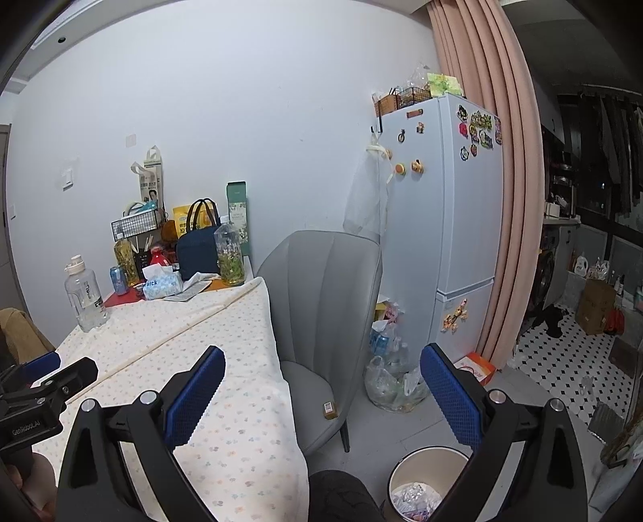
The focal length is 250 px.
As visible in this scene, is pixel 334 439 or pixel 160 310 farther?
pixel 334 439

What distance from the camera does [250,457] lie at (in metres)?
0.249

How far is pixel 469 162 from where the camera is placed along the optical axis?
805 millimetres

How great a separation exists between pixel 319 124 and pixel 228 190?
0.578m

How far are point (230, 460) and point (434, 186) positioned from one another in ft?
3.559

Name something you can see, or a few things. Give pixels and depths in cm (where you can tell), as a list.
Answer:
- round bin (428, 479)
- grey chair (322, 321): 76.1 cm

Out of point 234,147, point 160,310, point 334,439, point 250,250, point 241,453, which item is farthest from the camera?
point 250,250

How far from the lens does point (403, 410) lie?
3.450 ft

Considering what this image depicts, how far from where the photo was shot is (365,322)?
1.853ft

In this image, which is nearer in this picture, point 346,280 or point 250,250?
point 346,280

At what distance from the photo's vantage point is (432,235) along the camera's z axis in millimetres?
992

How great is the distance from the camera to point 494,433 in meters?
0.047

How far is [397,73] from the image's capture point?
3.598ft

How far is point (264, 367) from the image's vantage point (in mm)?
427

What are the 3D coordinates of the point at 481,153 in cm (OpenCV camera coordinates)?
(70.1, -53.6, 81.7)

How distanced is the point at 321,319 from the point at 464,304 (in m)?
0.749

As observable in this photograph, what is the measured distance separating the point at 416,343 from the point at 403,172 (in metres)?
0.873

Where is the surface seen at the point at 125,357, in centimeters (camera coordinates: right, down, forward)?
(-44.2, 18.4, 40.2)
